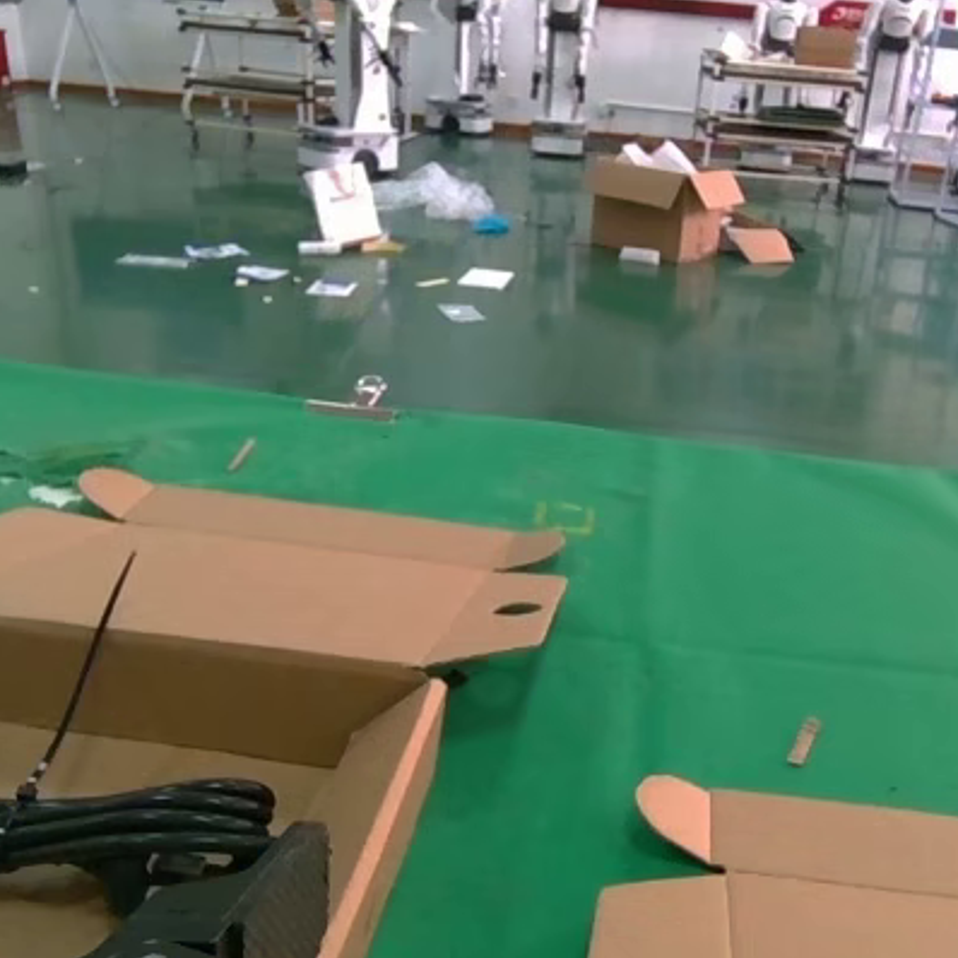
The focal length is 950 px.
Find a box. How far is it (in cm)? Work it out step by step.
Location: (655, 210)
Endpoints: (592, 205), (721, 219)
Span in pixels = √((721 − 592)² + (219 − 205)²) = 130 px
Physical span ≈ 56.0 cm
Distance = focal length × physical span / span in pixels = 950 × 56.0 / 130 = 409.2 cm
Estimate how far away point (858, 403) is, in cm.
299.9
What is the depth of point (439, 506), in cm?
62.4
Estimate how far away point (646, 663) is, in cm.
48.9
